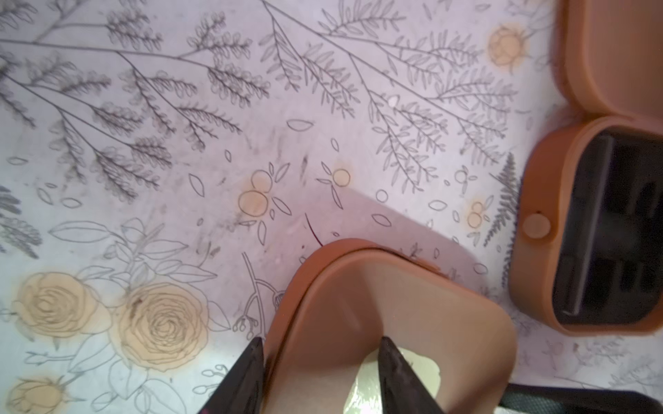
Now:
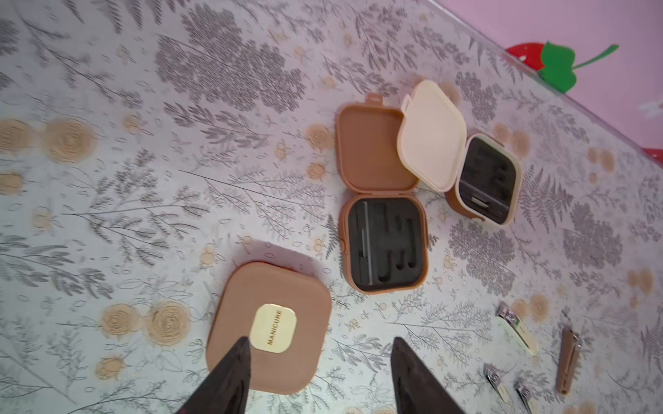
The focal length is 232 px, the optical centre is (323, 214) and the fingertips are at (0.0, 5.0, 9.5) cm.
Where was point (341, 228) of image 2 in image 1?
[542, 188]
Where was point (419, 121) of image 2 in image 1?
out of view
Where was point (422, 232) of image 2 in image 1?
out of view
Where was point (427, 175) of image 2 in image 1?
out of view
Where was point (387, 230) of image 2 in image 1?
[620, 209]
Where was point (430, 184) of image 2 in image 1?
out of view
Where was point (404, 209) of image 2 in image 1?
out of view
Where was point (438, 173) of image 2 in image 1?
out of view
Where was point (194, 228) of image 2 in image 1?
[230, 129]
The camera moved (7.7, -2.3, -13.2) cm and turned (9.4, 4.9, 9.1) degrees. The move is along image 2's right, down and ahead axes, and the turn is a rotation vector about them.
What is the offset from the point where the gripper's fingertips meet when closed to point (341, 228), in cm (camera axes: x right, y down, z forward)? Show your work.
Same point in image 1: (542, 188)
Lens distortion: small
With the camera's turn undone = (542, 188) rotated by (-9.4, -4.9, -9.1) degrees = (501, 197)
Shift in x = 501 - 341 = 160 px
Pixels from centre = 501 - 323 = 178 px
Depth = (focal length * move right - pixels from centre * move ahead) / shift = (232 * 7.7 - 178 * (-13.2)) / 160 = (1786.4 - (-2349.6)) / 160 = 4136 / 160 = 25.9 cm
Right of the camera = (x - centre x) * depth / focal length = (341 - 323) * 25.9 / 232 = 2.0 cm
Down from the camera = (y - centre y) * depth / focal length = (228 - 214) * 25.9 / 232 = 1.6 cm
Offset = (right, down, depth) - fingertips = (2.0, 1.6, 25.9) - (0.0, 5.0, 9.5) = (2.0, -3.4, 16.4) cm
Between the fingers? no
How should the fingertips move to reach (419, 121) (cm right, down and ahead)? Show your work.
Same point in image 1: out of view, so can't triangulate
Estimated depth ≈ 27.0 cm
Right of the camera ≈ 11.2 cm
Down from the camera ≈ -10.1 cm
Offset = (right, down, depth) - fingertips = (11.2, -10.1, 27.0) - (0.0, 5.0, 9.5) = (11.2, -15.1, 17.5) cm
Between the fingers? no
